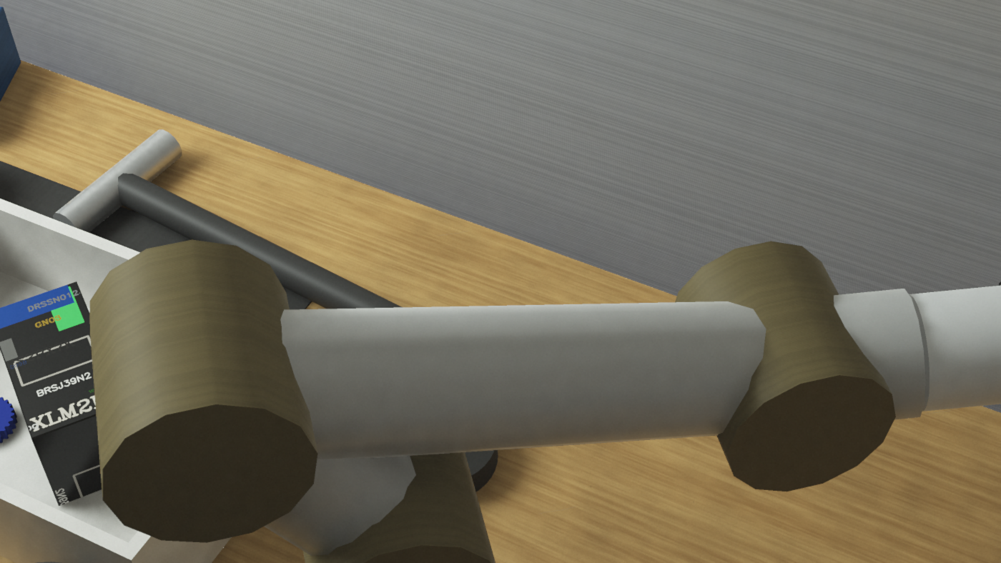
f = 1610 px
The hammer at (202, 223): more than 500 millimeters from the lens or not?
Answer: Yes
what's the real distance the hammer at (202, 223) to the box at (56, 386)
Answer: Approx. 206 millimeters
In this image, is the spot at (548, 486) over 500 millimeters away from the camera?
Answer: Yes
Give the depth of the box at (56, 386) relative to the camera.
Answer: Approx. 999 millimeters
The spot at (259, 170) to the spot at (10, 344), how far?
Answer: Approx. 280 millimeters
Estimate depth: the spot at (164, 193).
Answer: Approx. 1188 millimeters
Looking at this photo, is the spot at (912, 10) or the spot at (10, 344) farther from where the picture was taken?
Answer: The spot at (912, 10)
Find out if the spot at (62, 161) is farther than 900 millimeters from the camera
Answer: Yes
